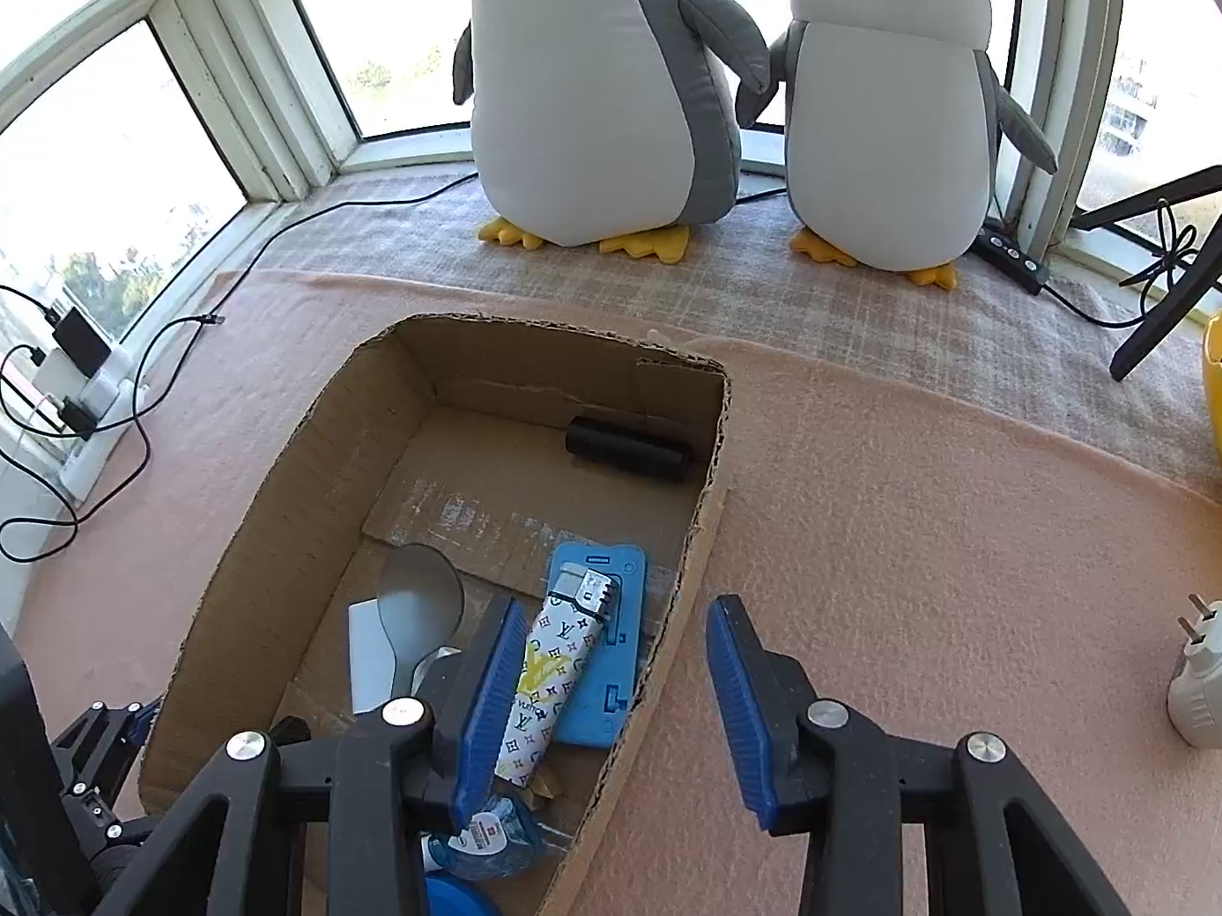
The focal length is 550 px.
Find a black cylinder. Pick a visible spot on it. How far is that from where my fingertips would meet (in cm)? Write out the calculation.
Where the fingertips would meet: at (618, 619), depth ≈ 12.9 cm
Black cylinder: at (627, 448), depth ≈ 22.3 cm
Ahead = object depth − fingertip depth = 22.3 − 12.9 = 9.4 cm
Right of the fingertips ≈ 0.4 cm
Down from the fingertips ≈ -4.5 cm
Distance = √(ahead² + right² + down²) = √(9.4² + 0.4² + (-4.5)²) = 10.4 cm
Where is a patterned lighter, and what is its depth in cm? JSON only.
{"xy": [555, 673], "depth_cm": 17.2}
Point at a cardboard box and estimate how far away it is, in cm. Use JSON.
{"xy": [471, 387], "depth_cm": 25.6}
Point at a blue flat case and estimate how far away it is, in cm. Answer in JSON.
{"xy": [612, 642], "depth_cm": 18.6}
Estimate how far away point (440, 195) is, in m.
0.422
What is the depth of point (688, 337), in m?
0.273
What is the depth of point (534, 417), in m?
0.252
